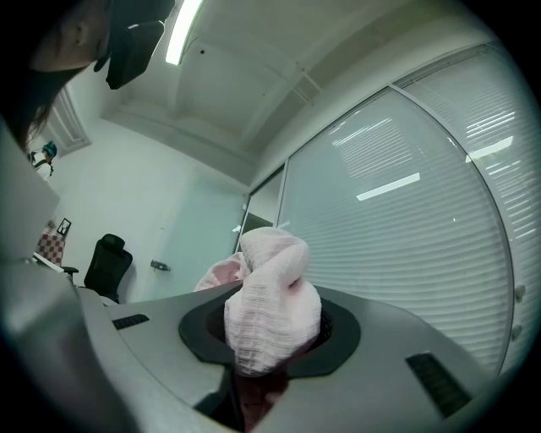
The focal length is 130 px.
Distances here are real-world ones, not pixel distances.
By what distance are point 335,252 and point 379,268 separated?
0.649ft

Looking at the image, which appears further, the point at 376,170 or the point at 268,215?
the point at 268,215

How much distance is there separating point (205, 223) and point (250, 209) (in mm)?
729

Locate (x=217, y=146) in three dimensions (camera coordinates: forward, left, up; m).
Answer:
(2.184, 1.031, 1.340)

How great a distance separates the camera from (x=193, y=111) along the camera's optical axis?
6.179 ft

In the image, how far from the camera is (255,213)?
6.812ft

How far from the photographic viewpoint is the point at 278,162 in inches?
59.12

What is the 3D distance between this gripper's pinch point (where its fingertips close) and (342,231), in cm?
52.2

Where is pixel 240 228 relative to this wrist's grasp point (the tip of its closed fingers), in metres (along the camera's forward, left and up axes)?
(1.758, 0.448, -0.140)

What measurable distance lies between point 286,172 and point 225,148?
1736mm

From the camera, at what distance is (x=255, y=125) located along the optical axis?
196.1 centimetres

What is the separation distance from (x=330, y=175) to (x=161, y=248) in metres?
1.904

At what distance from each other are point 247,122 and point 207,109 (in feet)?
2.757

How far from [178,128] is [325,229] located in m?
2.894

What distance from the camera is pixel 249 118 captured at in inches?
80.20

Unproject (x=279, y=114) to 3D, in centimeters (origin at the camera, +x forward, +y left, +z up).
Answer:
(188.6, -14.8, 177.8)

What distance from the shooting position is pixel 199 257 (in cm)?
148.1

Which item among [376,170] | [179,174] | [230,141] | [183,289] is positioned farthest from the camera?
[230,141]

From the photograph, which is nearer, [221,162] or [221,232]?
[221,232]

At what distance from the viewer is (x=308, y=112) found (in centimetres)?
138.5

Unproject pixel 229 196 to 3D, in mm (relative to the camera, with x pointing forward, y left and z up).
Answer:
(1889, 636, 296)

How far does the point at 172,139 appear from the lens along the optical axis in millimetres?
1725

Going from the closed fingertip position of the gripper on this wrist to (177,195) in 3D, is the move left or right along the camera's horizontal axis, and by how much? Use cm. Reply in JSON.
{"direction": "left", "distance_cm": 126.3}

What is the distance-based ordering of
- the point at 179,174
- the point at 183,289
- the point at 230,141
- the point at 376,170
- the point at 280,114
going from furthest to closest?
the point at 230,141 > the point at 280,114 > the point at 179,174 > the point at 183,289 > the point at 376,170

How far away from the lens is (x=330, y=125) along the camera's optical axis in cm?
87.9

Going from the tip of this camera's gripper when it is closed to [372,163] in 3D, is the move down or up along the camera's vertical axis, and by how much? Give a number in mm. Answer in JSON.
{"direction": "up", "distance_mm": 300}

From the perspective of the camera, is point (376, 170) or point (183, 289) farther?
point (183, 289)
